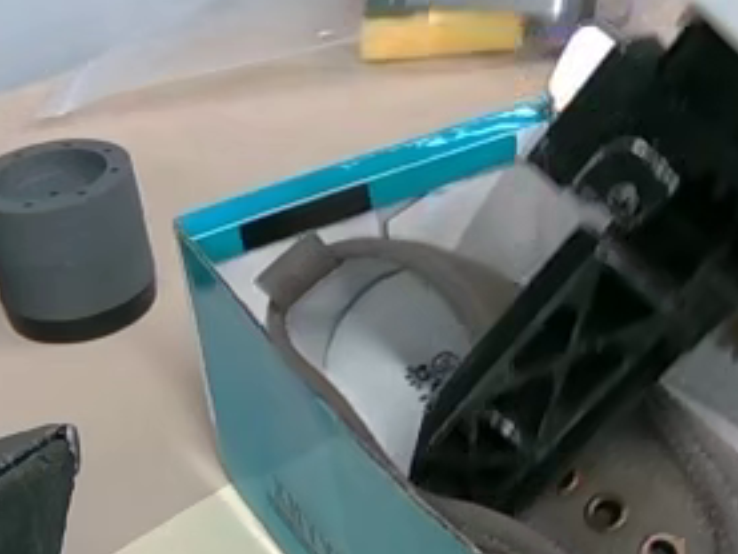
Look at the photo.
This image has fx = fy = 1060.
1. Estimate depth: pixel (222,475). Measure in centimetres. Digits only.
33
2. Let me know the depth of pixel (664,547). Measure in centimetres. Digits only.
22
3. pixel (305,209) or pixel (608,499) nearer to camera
pixel (608,499)
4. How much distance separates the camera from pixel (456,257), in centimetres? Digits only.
29
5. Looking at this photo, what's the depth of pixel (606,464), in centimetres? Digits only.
23
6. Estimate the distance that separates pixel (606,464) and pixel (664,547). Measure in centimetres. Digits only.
2
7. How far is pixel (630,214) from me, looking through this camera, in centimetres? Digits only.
19
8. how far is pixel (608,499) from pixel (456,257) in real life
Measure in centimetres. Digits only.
8
